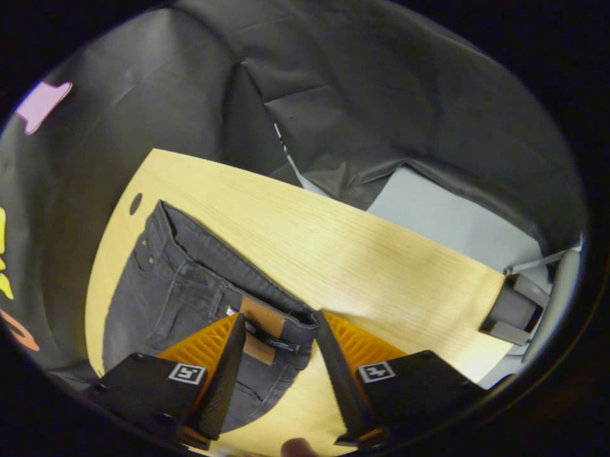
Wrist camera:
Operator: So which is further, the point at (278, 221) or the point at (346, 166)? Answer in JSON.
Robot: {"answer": "point at (346, 166)"}
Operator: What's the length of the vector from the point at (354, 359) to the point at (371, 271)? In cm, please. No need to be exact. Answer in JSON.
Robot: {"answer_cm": 8}
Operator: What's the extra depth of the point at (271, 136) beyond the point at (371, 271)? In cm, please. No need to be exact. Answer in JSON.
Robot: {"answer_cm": 55}
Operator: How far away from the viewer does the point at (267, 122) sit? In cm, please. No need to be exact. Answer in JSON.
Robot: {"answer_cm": 64}
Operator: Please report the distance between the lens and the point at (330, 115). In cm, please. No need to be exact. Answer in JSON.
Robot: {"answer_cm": 61}
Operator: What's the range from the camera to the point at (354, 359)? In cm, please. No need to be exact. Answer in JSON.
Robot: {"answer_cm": 8}
